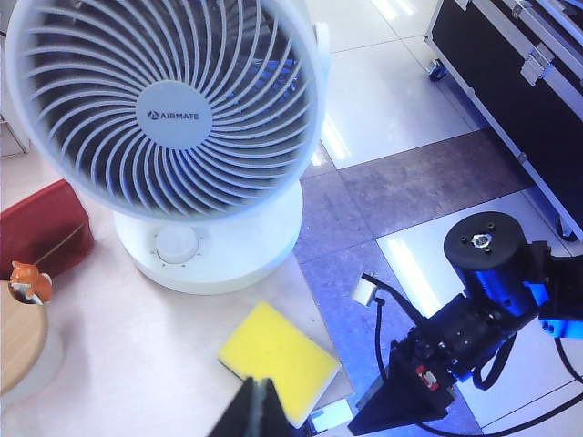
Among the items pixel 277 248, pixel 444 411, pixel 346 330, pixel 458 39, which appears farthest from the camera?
pixel 458 39

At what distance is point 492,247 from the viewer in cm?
33.2

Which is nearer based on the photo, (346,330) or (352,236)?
(346,330)

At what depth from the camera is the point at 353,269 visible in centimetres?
131.4

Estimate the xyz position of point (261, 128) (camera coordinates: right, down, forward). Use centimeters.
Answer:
(-2.5, -6.0, 27.4)

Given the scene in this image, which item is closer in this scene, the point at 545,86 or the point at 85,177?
the point at 85,177

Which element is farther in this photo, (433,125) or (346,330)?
(433,125)

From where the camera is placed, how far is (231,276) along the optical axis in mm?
415

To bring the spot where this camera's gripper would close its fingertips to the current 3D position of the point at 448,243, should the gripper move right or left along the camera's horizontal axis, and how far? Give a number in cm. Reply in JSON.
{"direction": "right", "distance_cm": 13.7}

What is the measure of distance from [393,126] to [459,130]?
27.0cm

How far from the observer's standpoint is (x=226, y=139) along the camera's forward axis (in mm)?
277

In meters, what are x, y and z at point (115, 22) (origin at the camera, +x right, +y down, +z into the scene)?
(-0.100, -0.107, 0.225)

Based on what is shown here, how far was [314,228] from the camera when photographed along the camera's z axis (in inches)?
54.35

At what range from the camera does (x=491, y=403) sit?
1.14 m

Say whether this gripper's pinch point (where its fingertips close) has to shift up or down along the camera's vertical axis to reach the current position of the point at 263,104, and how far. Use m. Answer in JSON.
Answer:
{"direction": "up", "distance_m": 0.111}

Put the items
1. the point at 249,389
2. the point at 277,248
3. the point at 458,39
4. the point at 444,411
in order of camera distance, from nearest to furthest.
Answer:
the point at 249,389 < the point at 444,411 < the point at 277,248 < the point at 458,39

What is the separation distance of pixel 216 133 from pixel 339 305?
1.04m

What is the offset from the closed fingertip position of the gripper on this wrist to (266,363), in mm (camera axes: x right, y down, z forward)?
(-21, 97, 292)

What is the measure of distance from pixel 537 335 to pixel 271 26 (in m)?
1.34

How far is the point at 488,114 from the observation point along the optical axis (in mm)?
1575

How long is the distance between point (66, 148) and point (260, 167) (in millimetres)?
127

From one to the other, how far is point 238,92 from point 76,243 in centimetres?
29.5

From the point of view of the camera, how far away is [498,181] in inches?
60.80

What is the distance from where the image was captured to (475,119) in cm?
170.8

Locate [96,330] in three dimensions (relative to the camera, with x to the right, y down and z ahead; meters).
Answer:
(-0.206, 0.112, 0.422)

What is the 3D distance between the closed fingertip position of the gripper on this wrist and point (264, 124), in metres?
0.20

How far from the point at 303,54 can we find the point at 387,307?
1103 millimetres
